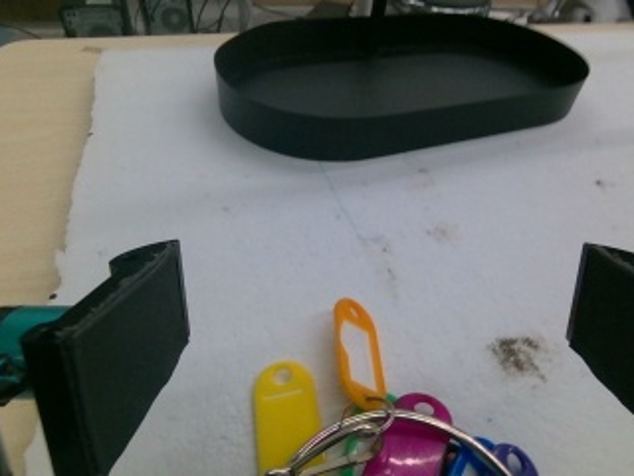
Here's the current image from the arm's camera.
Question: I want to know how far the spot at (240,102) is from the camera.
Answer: It's about 0.259 m away.

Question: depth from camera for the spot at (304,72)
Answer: I'd estimate 0.350 m.

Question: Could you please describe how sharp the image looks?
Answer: Slightly soft and grainy.

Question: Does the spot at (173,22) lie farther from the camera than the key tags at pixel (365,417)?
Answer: yep

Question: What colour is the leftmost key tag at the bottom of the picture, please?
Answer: The leftmost key tag is yellow.

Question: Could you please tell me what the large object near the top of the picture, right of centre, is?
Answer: It is a shallow tray with rounded ends.

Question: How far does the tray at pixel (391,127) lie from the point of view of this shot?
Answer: Maybe 0.258 m.

